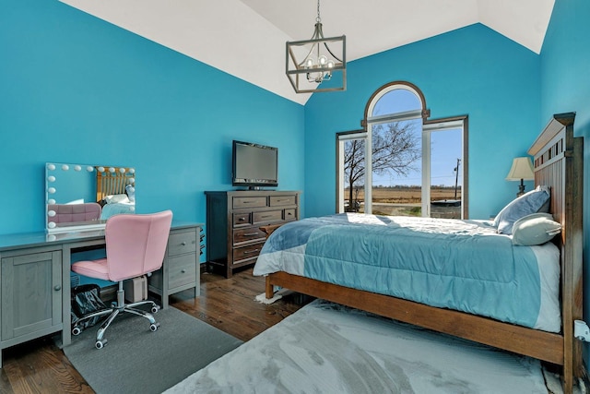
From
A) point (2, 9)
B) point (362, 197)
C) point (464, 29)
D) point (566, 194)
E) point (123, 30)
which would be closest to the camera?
point (566, 194)

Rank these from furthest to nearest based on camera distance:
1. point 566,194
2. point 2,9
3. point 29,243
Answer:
point 2,9 → point 29,243 → point 566,194

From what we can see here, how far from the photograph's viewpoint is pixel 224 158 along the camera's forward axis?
410 cm

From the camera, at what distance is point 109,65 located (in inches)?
112

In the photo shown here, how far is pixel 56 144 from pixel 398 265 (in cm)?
315

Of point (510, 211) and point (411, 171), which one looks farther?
point (411, 171)

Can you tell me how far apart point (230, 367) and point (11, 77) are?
2.88 meters

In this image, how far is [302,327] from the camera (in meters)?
2.16

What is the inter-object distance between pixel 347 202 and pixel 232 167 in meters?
2.46

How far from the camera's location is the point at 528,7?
9.52 feet

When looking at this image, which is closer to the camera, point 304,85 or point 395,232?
point 395,232

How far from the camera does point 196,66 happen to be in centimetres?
369

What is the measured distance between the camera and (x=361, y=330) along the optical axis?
2.12 m

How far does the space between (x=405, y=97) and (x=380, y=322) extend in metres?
3.85

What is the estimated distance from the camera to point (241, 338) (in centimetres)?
207

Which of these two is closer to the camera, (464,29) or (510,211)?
(510,211)

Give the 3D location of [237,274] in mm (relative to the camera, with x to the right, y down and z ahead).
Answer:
(-773, 1039, 3678)

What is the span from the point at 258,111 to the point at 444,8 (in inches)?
117

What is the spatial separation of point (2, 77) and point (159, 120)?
51.1 inches

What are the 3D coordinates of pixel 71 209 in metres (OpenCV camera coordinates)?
(-2.12, 0.12, 2.60)

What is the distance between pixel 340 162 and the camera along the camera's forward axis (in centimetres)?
538

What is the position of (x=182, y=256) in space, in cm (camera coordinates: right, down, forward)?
(-115, 61, 280)

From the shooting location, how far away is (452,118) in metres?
4.17
